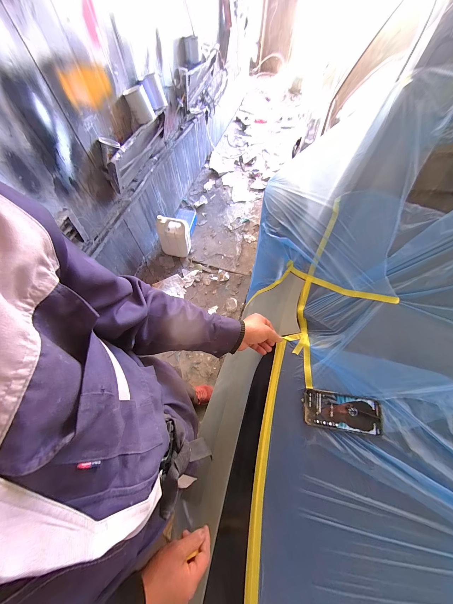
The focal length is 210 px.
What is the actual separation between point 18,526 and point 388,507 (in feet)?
1.995

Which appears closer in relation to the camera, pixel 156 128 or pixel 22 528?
pixel 22 528

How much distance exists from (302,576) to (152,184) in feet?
6.275

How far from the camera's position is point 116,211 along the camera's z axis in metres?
1.229

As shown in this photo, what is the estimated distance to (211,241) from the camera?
1.907 meters

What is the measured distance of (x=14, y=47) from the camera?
70.9 cm

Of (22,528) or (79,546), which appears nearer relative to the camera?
(22,528)

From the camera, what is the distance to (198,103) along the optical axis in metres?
1.826

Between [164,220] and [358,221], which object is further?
[164,220]

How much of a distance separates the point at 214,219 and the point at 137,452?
82.10 inches

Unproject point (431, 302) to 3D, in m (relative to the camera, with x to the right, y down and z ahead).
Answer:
(0.476, 0.001, 0.485)

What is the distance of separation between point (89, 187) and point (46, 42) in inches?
19.48

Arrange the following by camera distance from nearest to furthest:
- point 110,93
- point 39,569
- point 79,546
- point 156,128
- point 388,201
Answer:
point 39,569 → point 79,546 → point 388,201 → point 110,93 → point 156,128

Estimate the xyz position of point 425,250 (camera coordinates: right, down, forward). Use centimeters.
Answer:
(46.8, -12.0, 49.1)

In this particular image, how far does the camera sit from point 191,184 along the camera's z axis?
217.2cm

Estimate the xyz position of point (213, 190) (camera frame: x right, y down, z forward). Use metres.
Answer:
(-0.135, -1.163, 2.184)

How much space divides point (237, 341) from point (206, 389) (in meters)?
0.974

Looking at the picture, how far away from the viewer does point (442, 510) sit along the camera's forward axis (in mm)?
406

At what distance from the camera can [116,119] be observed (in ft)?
3.715

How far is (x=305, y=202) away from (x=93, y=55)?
4.307 feet

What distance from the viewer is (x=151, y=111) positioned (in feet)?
3.907

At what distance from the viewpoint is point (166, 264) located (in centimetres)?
180.4

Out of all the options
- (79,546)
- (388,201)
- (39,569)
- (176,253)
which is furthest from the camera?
(176,253)
